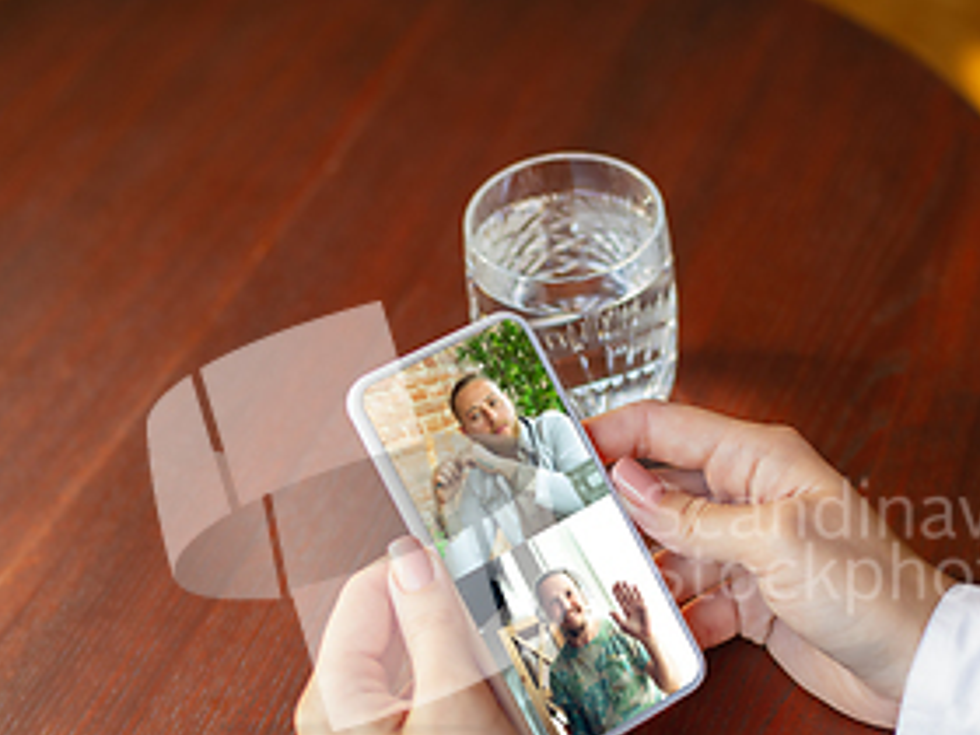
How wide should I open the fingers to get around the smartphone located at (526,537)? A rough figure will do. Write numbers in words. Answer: sixty-one millimetres
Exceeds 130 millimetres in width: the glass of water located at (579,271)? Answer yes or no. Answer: no
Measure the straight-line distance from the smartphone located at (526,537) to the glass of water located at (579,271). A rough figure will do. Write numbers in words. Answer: one hundred thirty-one millimetres
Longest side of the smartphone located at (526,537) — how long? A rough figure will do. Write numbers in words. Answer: one hundred forty-seven millimetres
